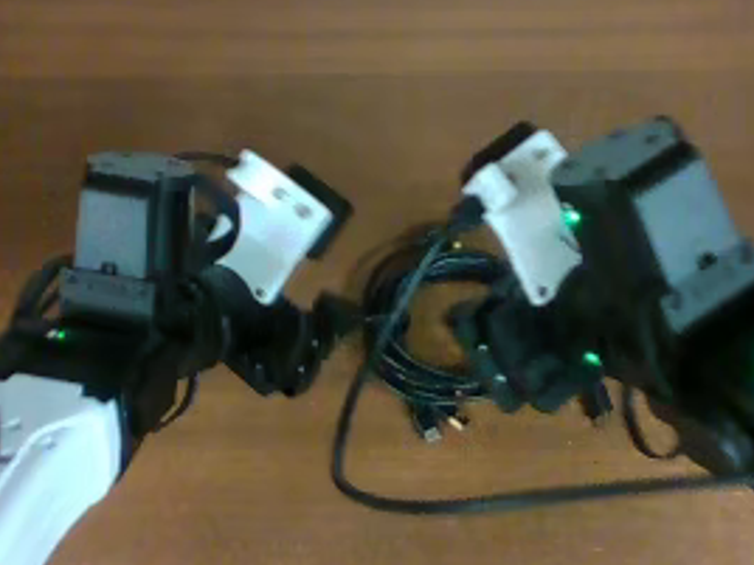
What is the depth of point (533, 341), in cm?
64.1
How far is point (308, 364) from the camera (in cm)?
76.9
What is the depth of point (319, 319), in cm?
76.5
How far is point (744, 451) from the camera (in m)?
0.49
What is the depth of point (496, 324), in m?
0.63
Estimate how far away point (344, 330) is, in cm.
82.0
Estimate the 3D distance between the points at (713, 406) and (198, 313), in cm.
31.6
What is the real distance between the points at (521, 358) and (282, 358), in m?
0.17
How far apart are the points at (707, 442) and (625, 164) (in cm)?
11.8
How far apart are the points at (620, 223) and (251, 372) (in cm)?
30.7
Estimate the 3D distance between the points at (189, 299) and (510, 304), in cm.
19.5
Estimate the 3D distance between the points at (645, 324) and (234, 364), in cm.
29.4
